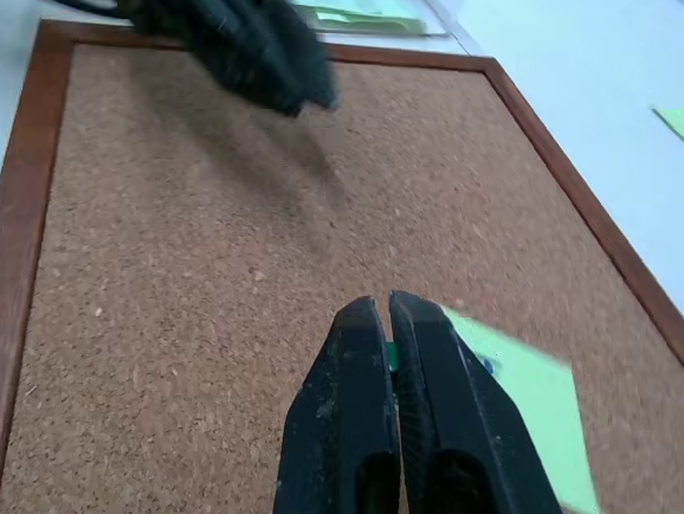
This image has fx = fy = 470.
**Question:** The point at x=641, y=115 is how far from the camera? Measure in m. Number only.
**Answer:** 0.374

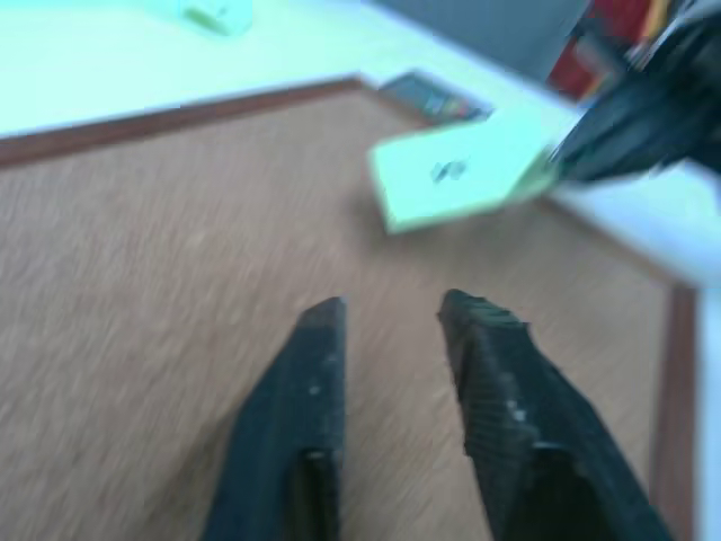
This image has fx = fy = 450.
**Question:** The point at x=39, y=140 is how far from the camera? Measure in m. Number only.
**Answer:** 0.191

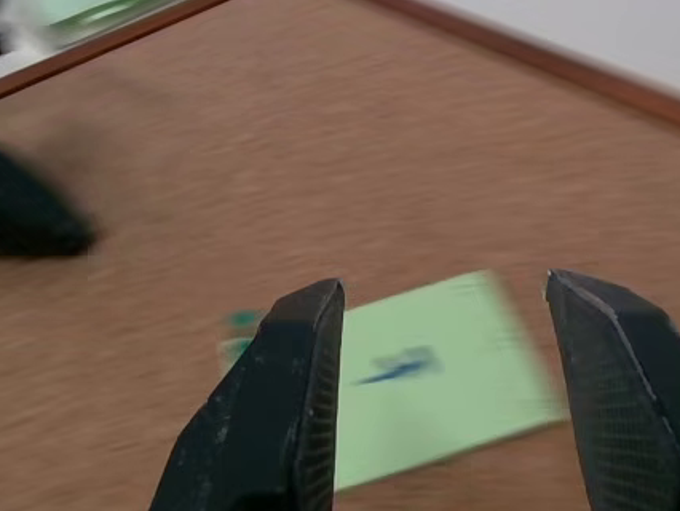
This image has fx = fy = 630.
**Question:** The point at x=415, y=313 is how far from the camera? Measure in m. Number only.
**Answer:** 0.176

